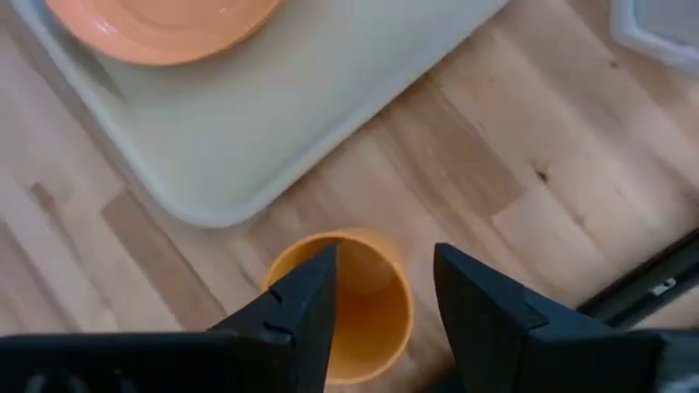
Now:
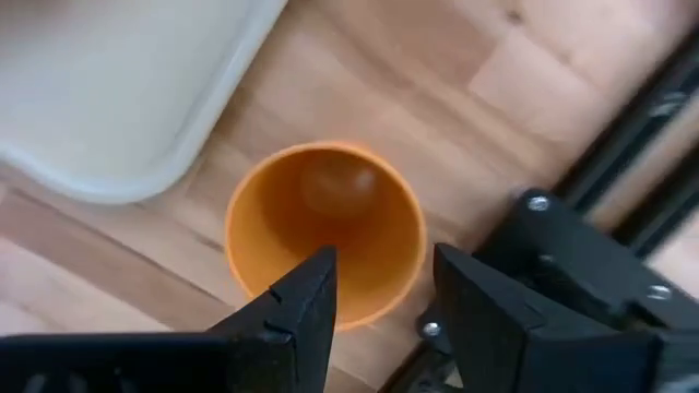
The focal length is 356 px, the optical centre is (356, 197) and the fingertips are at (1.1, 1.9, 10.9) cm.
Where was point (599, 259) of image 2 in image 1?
out of view
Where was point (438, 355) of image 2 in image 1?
out of view
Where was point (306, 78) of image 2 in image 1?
[365, 174]
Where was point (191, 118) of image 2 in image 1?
[272, 178]
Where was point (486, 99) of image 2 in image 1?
[505, 233]
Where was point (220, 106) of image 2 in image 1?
[297, 174]
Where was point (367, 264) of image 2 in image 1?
[370, 332]
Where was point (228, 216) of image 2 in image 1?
[273, 267]
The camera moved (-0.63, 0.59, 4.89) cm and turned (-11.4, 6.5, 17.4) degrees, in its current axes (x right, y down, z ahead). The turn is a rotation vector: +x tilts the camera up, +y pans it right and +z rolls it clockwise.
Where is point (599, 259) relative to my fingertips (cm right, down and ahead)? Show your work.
Match in image 1: out of view, so can't triangulate
Depth ≈ 22.4 cm
Right of the camera ≈ 15.5 cm
Down from the camera ≈ 3.9 cm
Offset = (right, down, depth) − fingertips = (15.5, 3.9, 22.4) − (1.1, 1.9, 10.9) = (14.4, 2.0, 11.5) cm
Would the fingertips close on that exact spot? no
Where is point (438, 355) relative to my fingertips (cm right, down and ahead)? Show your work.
Match in image 1: out of view, so can't triangulate
Depth ≈ 25.1 cm
Right of the camera = (x − centre x) × depth ÷ focal length = (438 − 356) × 25.1 ÷ 356 = 5.8 cm
Down from the camera = (y − centre y) × depth ÷ focal length = (355 − 197) × 25.1 ÷ 356 = 11.1 cm
Offset = (right, down, depth) − fingertips = (5.8, 11.1, 25.1) − (1.1, 1.9, 10.9) = (4.7, 9.2, 14.2) cm
Would the fingertips close on that exact spot? no
